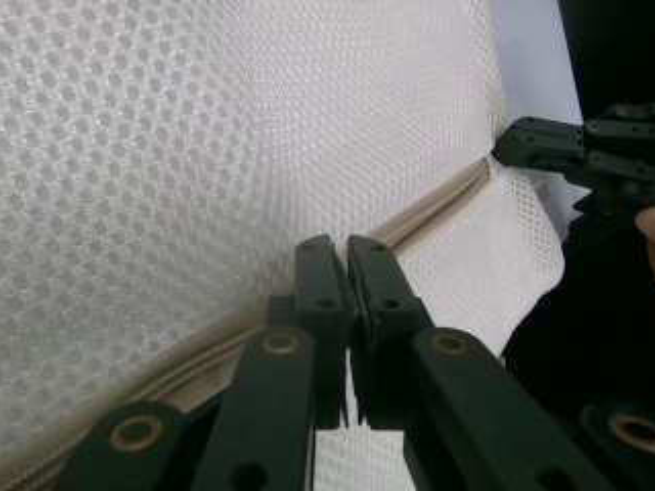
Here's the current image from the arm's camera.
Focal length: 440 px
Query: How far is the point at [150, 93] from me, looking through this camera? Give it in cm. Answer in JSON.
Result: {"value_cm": 10.8}
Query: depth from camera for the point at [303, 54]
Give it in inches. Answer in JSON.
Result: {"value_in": 6.0}
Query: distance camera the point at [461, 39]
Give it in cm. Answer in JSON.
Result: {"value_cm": 22.4}
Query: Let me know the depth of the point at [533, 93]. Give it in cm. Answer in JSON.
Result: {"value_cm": 31.9}
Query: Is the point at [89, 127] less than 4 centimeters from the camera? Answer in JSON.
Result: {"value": false}
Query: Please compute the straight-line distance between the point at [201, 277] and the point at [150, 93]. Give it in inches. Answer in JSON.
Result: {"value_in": 1.9}
